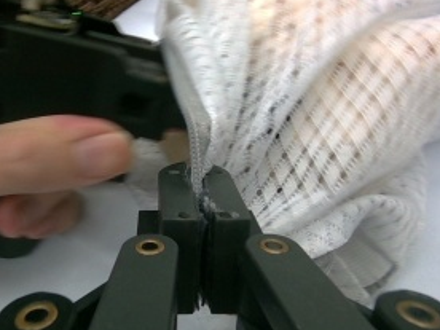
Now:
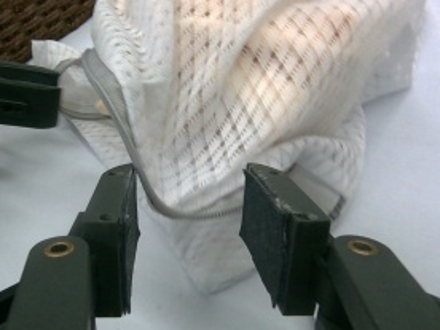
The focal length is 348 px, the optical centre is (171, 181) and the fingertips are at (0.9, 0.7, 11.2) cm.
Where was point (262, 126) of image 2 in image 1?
[327, 170]
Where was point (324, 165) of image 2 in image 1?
[385, 229]
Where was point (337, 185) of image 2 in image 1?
[393, 253]
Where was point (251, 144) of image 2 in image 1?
[317, 193]
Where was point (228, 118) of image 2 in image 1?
[285, 160]
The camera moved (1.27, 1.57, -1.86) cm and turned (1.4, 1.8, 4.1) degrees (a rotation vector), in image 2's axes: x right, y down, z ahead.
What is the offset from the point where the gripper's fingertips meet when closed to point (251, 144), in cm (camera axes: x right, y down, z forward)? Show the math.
Match in image 1: (317, 193)
Lens distortion: small
With the camera's turn undone = (317, 193) rotated by (-1.4, -1.8, -4.1) degrees = (305, 191)
Shift in x = 305 - 251 = 54 px
Pixels from centre = 305 - 171 = 134 px
Depth = (focal length * move right - pixels from centre * move ahead) / shift = (348 * 1.27 - 134 * (-1.86)) / 54 = (441.96 - (-249.24)) / 54 = 691.2 / 54 = 12.8 cm
Right of the camera = (x - centre x) * depth / focal length = (251 - 171) * 12.8 / 348 = 2.9 cm
Down from the camera = (y - centre y) * depth / focal length = (144 - 181) * 12.8 / 348 = -1.4 cm
Offset = (right, down, depth) - fingertips = (2.9, -1.4, 12.8) - (0.9, 0.7, 11.2) = (2.0, -2.1, 1.6) cm
Is that point where the fingertips would close? no
